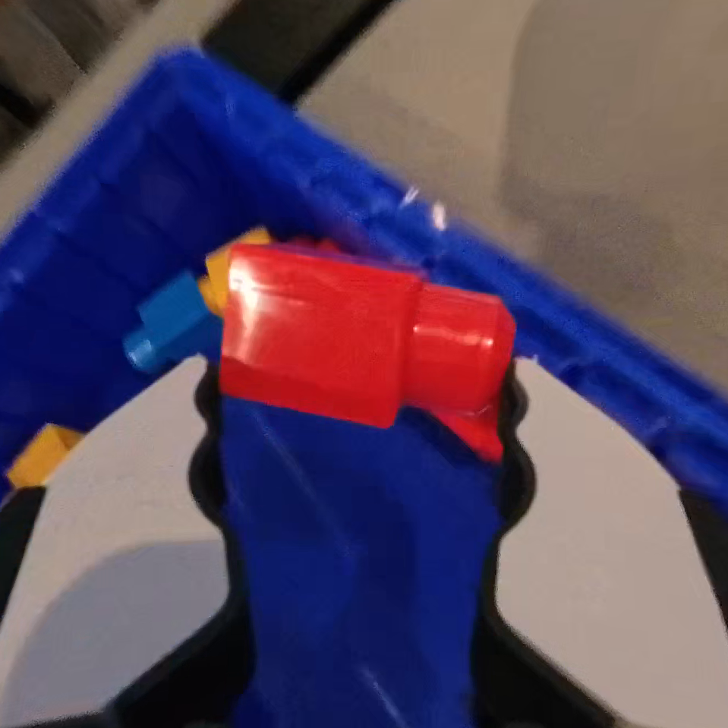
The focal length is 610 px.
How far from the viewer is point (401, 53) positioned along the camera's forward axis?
0.375m

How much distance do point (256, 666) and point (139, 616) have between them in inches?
9.56

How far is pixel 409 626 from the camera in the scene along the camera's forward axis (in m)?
0.263

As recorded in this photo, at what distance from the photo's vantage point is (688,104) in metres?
0.300

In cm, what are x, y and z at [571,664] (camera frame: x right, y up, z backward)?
(2.3, -3.3, -6.5)

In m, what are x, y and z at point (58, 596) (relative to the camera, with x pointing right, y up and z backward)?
(-0.037, -0.028, -0.071)

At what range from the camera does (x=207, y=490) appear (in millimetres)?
100

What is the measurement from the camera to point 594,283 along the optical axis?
0.289m

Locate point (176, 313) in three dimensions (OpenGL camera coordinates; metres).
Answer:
(-0.100, 0.025, -0.327)

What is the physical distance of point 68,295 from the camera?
311 millimetres

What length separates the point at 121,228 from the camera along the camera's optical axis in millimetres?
310

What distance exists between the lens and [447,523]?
0.272 meters

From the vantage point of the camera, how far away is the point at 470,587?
0.259 meters
